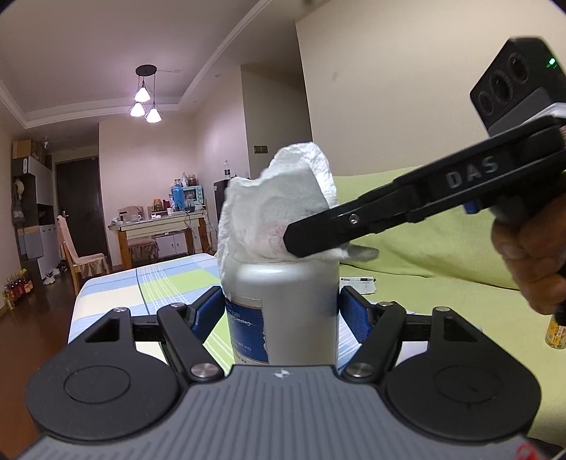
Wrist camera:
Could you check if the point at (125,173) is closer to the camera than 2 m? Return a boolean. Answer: False
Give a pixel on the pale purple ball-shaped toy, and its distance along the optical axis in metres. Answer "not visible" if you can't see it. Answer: not visible
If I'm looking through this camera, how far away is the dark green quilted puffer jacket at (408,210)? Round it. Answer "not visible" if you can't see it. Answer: not visible
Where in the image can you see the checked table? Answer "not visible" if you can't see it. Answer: (166,280)
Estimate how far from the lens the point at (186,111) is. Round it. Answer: ~4.1 m.
